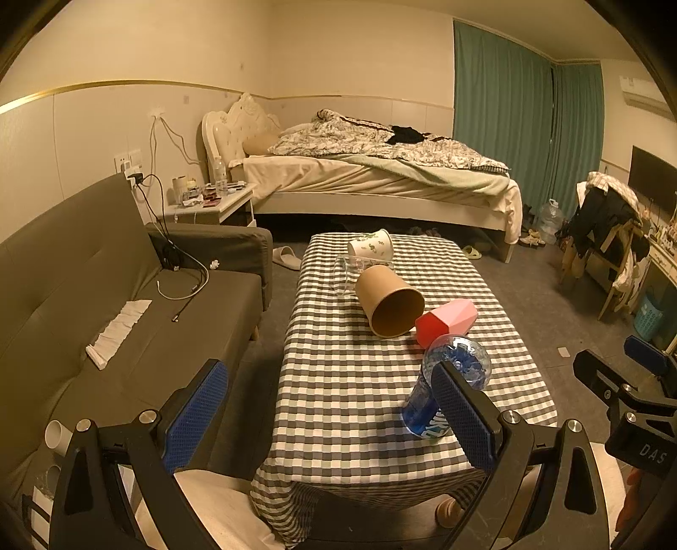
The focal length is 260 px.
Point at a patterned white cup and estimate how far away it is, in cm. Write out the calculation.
Location: (372, 245)
Edges: (352, 239), (392, 247)
Apparent size = √((392 - 352)² + (247 - 239)²) = 41 px
True size ≈ 8.4 cm
Distance from the camera = focal length × true size / apparent size = 260 × 8.4 / 41 = 53.3 cm
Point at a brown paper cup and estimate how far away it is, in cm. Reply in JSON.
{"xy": [396, 310], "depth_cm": 40.4}
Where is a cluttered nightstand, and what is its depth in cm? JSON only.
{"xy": [227, 209], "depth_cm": 113.9}
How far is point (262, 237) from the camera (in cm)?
88.3
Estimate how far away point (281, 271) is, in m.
1.456
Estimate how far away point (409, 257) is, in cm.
58.2
